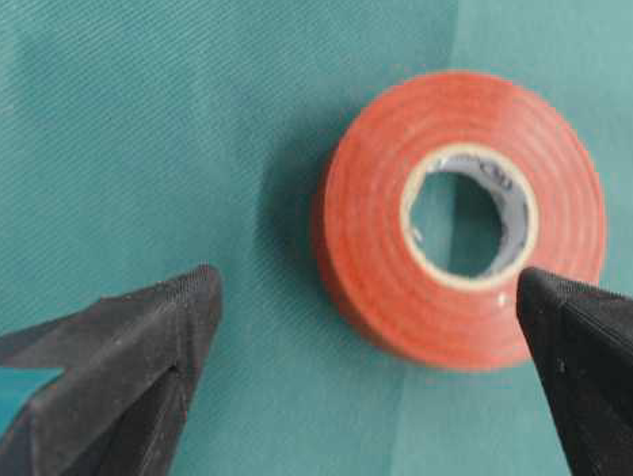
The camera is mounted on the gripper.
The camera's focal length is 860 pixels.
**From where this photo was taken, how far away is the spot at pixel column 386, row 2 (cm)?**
23.6

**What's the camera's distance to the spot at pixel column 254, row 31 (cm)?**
22.7

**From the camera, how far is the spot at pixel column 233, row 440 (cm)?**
20.9

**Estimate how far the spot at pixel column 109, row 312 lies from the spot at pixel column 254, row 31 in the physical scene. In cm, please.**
11.6

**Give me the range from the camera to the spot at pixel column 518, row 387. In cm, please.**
22.6

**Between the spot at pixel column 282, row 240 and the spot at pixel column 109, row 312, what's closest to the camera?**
spot at pixel column 109, row 312

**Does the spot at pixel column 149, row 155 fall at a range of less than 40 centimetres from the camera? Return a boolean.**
true

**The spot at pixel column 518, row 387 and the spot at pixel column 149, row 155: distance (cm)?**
11.3

